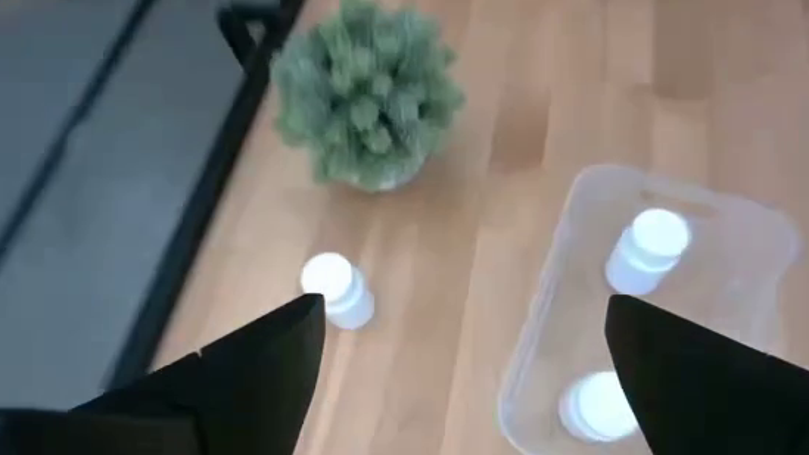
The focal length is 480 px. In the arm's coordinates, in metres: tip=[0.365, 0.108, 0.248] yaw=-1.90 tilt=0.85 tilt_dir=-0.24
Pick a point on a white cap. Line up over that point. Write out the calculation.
White cap: pixel (327, 268)
Going straight down, the gripper lands at: (481, 434)
Gap right in the picture: about -0.099 m
Gap up in the picture: about 0.100 m
Picture right, in the arm's axes = (cos(yaw), sin(yaw)) = (cos(-1.90), sin(-1.90)) = (-0.323, -0.946)
Picture up, in the arm's axes = (-sin(yaw), cos(yaw)) = (0.946, -0.323)
Move = gap right * picture right + gap up * picture up = -0.099 * (-0.323, -0.946) + 0.100 * (0.946, -0.323) = (0.127, 0.061) m
Target = tip + move = (0.365, 0.108) + (0.127, 0.061) = (0.492, 0.169) m
Distance to move = sqrt(0.127^2 + 0.061^2) = 0.141 m
Lined up before moving (within 0.02 m)? 0.141 >= 0.02, so no
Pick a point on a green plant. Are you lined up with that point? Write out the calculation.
Green plant: pixel (370, 94)
Going straight down, the gripper lands at: (481, 434)
Gap right in the picture: about -0.063 m
Gap up in the picture: about 0.206 m
Picture right, in the arm's axes = (cos(yaw), sin(yaw)) = (cos(-1.90), sin(-1.90)) = (-0.323, -0.946)
Picture up, in the arm's axes = (-sin(yaw), cos(yaw)) = (0.946, -0.323)
Move = gap right * picture right + gap up * picture up = -0.063 * (-0.323, -0.946) + 0.206 * (0.946, -0.323) = (0.215, -0.007) m
Target = tip + move = (0.365, 0.108) + (0.215, -0.007) = (0.580, 0.101) m
Distance to move = sqrt(0.215^2 + (-0.007)^2) = 0.215 m
Lined up (within 0.02 m)? 0.215 >= 0.02, so no
